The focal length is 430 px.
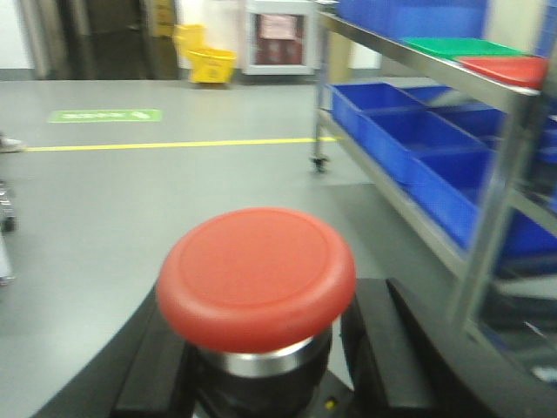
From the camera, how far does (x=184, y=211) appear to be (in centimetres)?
215.9

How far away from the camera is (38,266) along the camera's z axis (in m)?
1.749

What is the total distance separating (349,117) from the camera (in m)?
2.099

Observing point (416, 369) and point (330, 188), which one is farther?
point (330, 188)

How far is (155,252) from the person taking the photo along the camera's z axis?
185.5cm

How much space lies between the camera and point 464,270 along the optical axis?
3.906 feet

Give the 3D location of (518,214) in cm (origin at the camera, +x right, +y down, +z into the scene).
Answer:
(57.7, 4.8, 103.9)

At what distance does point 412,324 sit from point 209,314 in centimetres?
4.6

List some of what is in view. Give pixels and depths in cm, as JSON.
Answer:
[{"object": "red tray", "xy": [513, 69], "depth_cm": 112.9}, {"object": "green tray", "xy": [452, 45], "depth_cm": 150.5}, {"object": "red button", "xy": [257, 273], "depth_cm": 8.6}]

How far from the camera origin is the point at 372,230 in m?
2.082

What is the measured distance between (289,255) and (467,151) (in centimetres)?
164.8

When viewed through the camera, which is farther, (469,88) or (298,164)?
(298,164)

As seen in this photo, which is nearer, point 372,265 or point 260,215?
point 260,215

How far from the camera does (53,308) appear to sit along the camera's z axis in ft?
5.089

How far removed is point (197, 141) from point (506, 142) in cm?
225.7

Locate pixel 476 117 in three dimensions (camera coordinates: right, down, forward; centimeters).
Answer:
(92.4, -35.6, 201.0)

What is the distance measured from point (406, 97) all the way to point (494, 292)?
1279 mm

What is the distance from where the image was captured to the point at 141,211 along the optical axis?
7.030 ft
